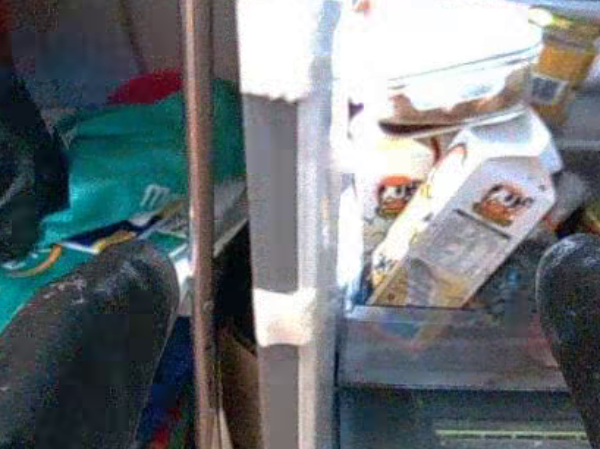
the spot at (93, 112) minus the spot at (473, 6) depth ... 239 millimetres
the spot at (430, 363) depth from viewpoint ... 524 millimetres
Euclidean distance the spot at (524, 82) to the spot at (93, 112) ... 448 millimetres
